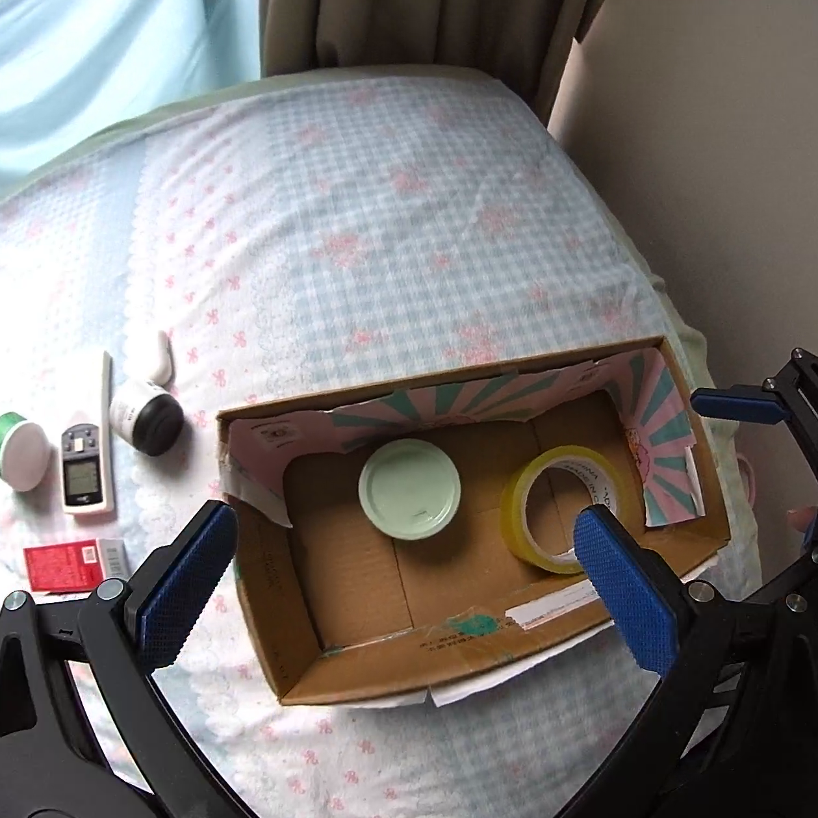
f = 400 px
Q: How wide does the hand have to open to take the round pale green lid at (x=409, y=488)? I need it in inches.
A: 2.7in
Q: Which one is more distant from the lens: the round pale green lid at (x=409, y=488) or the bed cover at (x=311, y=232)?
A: the bed cover
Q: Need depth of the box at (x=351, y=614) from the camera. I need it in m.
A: 0.265m
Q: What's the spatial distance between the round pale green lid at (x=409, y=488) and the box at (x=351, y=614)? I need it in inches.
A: 4.3in
